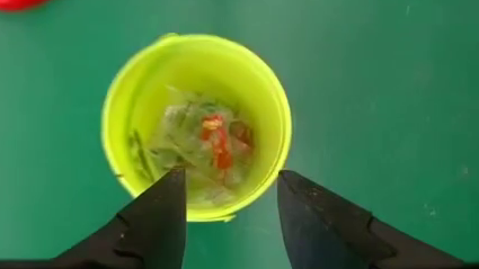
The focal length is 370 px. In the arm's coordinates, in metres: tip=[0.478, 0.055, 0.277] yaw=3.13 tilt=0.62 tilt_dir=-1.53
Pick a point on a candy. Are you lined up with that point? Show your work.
Candy: pixel (203, 141)
Where the gripper would land if lowered straight down: (223, 207)
Error right in the image: about -0.016 m
Error up in the image: about 0.065 m
Image right, in the arm's axes = (cos(yaw), sin(yaw)) = (cos(3.13), sin(3.13)) = (-1.000, 0.012)
Image up, in the arm's axes = (-sin(yaw), cos(yaw)) = (-0.012, -1.000)
Move = error right * image right + error up * image up = -0.016 * (-1.000, 0.012) + 0.065 * (-0.012, -1.000) = (0.015, -0.065) m
Target = tip + move = (0.478, 0.055) + (0.015, -0.065) = (0.493, -0.010) m
Length of the move = sqrt(0.015^2 + (-0.065)^2) = 0.067 m
Lined up (within 0.02 m)? 0.067 >= 0.02, so no
